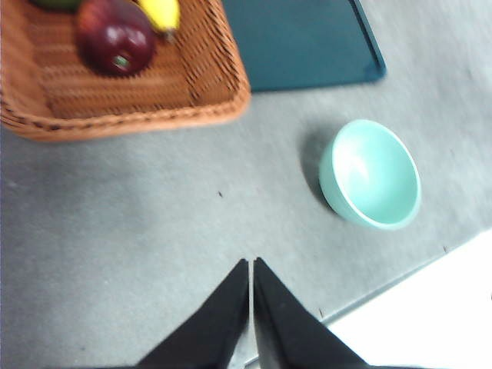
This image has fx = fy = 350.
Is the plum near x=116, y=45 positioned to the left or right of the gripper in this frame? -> Left
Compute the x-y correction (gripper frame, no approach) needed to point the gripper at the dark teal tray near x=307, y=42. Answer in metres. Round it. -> 0.07 metres to the right, 0.09 metres up
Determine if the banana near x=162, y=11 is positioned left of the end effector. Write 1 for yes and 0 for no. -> 1
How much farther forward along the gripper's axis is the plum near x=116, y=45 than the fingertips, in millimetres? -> 195 millimetres
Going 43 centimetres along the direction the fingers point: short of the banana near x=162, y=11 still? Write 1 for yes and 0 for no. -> 0
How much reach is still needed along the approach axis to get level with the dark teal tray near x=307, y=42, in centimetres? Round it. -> 39 centimetres
